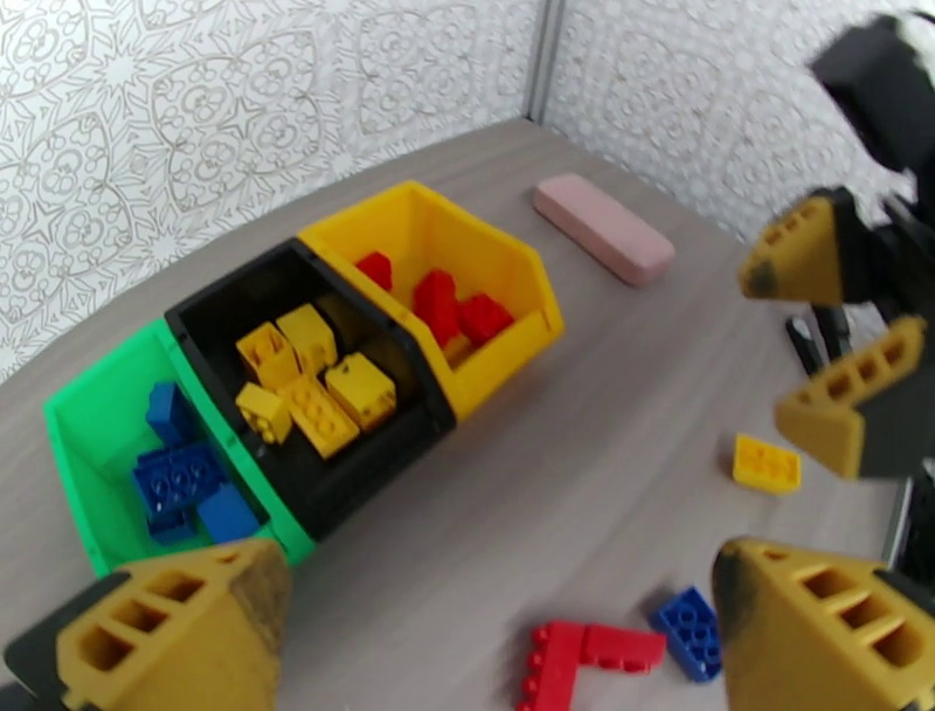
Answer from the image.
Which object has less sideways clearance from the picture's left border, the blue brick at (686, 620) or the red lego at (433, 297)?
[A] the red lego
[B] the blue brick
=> A
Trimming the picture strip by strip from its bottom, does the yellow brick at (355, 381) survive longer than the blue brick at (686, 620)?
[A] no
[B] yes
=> B
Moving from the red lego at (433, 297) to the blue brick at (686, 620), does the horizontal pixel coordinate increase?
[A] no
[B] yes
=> B
